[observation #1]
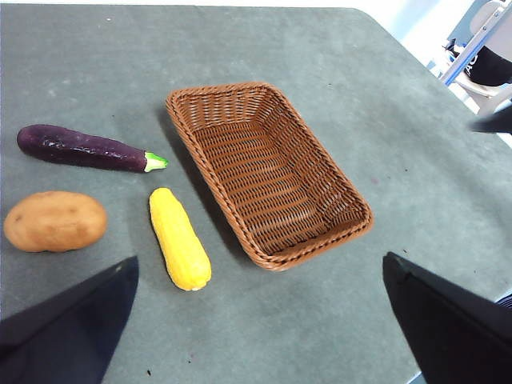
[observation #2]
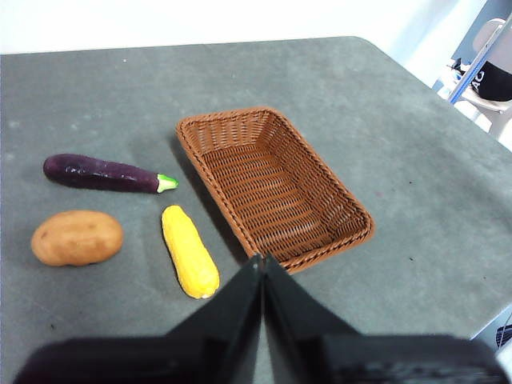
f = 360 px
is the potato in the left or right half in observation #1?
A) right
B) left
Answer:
B
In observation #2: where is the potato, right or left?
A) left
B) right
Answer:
A
